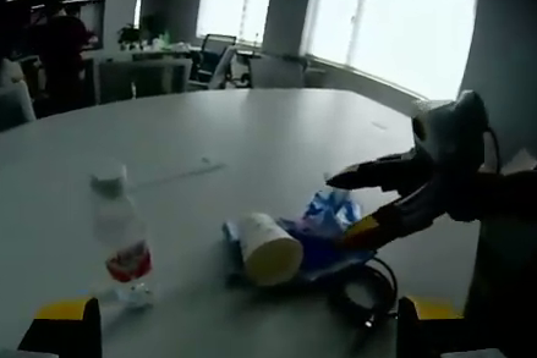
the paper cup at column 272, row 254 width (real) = 7 cm
